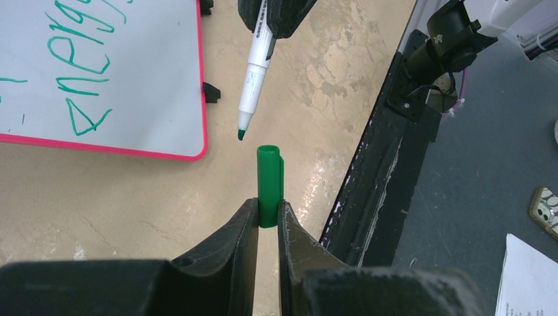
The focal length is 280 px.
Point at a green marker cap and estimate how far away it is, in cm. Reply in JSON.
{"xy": [270, 160], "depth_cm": 13.3}
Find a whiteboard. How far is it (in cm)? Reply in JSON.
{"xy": [101, 72], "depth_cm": 28.1}
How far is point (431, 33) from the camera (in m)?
0.43
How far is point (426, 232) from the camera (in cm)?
43.9
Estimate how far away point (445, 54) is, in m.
0.42
